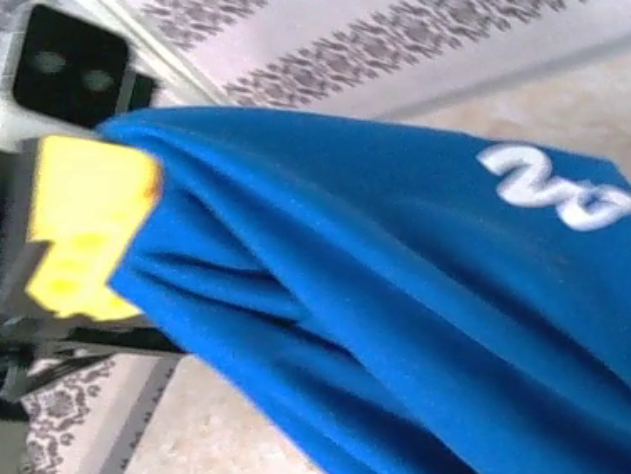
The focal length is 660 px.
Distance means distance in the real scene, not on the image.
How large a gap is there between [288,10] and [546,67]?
0.948 feet

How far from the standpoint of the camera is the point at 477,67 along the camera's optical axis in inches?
27.54

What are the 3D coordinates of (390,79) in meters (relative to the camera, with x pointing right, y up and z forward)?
(0.088, 0.180, 0.769)

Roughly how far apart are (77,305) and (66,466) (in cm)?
61.6

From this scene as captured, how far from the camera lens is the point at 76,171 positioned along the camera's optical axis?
0.663ft

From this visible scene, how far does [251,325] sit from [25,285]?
7.2 centimetres

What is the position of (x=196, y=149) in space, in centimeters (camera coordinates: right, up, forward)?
(-3.2, 2.4, 18.9)

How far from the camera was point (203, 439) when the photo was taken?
0.653 m

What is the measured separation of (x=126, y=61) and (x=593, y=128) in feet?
1.291

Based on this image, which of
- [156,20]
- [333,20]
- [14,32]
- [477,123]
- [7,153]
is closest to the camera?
[7,153]

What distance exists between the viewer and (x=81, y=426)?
77.6 cm

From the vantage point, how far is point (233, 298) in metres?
0.198

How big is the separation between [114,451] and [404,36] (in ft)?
1.848

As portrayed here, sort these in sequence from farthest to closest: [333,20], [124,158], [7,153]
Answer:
1. [333,20]
2. [7,153]
3. [124,158]

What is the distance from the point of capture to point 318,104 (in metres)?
0.858

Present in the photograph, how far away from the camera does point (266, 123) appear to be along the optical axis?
0.198 metres

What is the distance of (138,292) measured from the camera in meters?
0.213

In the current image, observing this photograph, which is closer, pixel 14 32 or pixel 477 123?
pixel 14 32

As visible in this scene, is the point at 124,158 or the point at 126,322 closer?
the point at 124,158

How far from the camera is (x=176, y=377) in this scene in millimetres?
763

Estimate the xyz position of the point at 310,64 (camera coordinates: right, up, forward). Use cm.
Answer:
(-0.3, 20.4, 80.6)

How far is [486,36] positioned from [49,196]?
1.831ft
